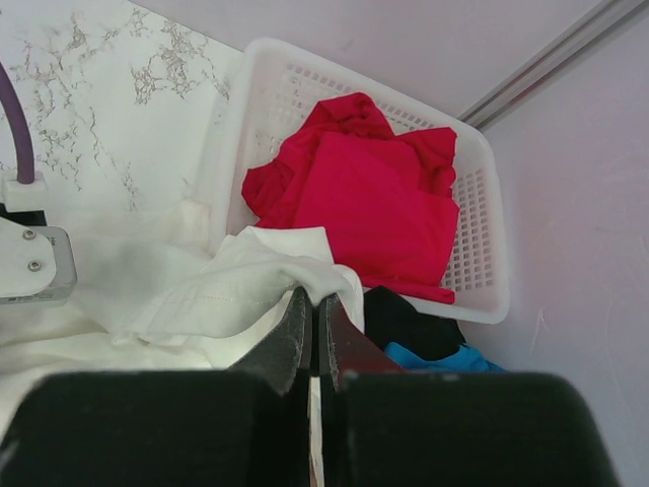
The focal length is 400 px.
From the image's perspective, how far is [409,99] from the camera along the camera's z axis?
0.485m

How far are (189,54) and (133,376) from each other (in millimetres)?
542

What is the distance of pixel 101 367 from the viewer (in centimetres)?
33.5

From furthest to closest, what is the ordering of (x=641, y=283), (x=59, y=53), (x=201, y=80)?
(x=201, y=80) → (x=59, y=53) → (x=641, y=283)

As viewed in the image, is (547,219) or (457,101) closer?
(547,219)

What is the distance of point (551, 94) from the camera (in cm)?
47.6

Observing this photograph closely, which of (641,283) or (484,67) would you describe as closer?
(641,283)

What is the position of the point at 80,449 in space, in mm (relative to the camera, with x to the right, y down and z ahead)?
(-19, 16, 30)

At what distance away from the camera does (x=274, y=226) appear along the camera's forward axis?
44.0cm

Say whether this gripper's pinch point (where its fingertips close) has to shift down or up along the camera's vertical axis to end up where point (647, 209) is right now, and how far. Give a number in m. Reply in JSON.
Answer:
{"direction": "up", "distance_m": 0.052}

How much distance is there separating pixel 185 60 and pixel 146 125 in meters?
0.110

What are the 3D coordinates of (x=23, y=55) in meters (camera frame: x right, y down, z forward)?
(-0.308, -0.195, 0.405)

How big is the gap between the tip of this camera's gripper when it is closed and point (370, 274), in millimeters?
329

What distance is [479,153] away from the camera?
529 mm

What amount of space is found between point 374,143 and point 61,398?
0.485 meters

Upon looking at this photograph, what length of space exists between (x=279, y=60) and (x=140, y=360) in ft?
1.085

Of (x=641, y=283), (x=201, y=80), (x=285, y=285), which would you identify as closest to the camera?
(x=285, y=285)

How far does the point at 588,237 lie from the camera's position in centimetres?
38.9

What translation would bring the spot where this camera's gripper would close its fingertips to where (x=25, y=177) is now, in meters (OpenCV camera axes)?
(-0.153, -0.056, 0.056)

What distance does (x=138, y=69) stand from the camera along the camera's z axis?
0.455 meters

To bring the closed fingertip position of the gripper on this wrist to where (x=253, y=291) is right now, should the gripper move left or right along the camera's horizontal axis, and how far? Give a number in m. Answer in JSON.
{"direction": "left", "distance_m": 0.024}

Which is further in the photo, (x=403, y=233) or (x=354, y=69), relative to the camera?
(x=354, y=69)

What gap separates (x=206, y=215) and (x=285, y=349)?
0.369m

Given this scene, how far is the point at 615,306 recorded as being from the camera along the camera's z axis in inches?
13.78

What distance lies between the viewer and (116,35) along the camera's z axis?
457 millimetres

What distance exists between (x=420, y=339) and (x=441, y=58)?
1.162 feet

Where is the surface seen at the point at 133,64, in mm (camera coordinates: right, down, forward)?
(-219, -208, 455)
